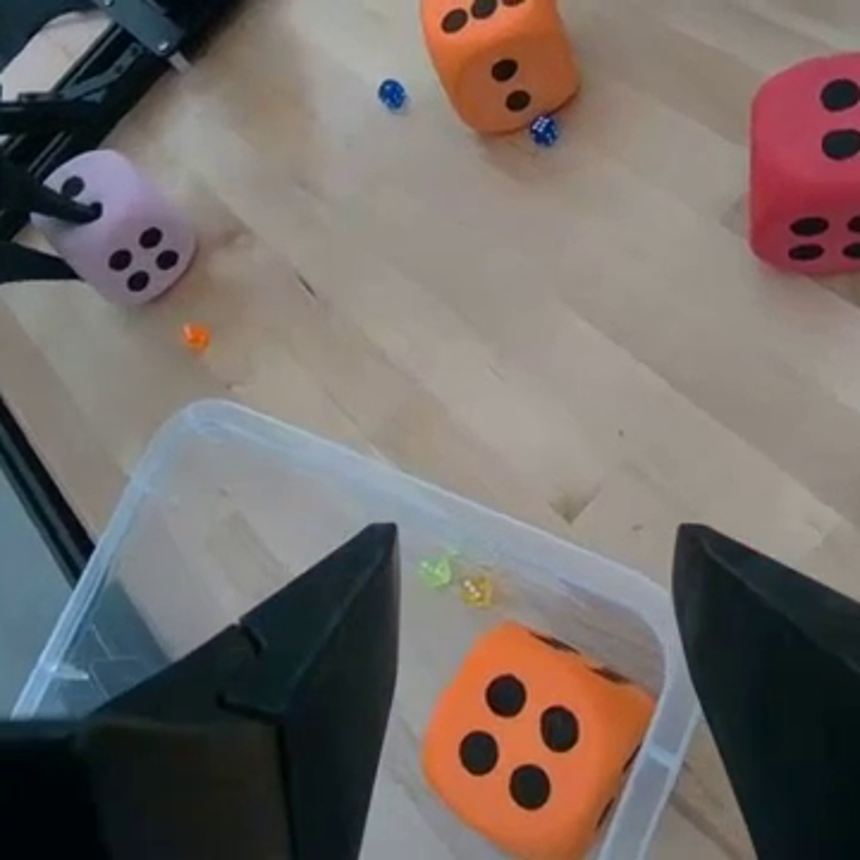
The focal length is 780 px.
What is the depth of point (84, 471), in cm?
56.5
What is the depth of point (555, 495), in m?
0.435
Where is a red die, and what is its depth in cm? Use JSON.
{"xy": [846, 108], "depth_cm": 35.9}
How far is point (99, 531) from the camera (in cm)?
54.4
